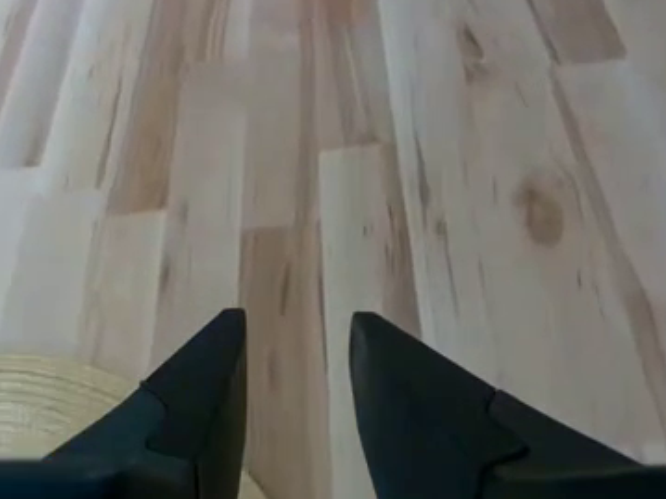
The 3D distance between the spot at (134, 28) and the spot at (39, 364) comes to 10.3 in.
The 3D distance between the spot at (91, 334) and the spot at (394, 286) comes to 6.2 in.
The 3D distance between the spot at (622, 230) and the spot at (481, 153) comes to 3.1 in.
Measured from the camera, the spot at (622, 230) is 12.1 in away.
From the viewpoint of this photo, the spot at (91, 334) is 11.9 in away.
